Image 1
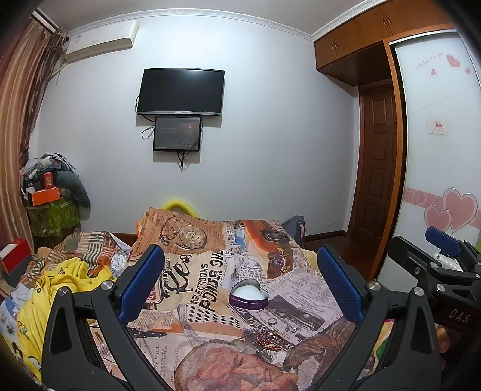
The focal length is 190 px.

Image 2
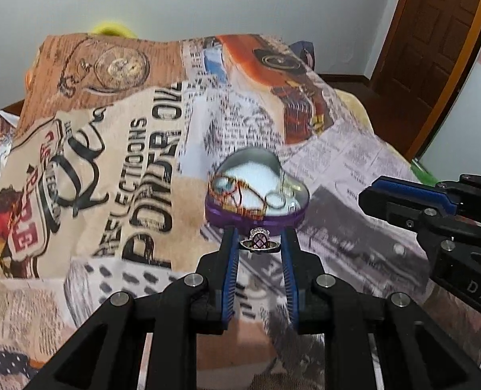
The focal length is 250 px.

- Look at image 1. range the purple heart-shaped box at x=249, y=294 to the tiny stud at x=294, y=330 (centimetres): 16
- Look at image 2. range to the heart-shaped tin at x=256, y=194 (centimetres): 25
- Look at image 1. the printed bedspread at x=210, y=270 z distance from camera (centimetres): 54
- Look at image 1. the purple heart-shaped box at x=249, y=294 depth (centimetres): 45
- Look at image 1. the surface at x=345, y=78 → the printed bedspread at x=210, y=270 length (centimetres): 242
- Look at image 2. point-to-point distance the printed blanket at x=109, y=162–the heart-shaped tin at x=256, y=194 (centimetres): 17
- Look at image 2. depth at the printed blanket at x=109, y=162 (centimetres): 26
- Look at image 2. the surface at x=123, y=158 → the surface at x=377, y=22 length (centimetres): 222
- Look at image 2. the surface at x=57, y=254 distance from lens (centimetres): 19
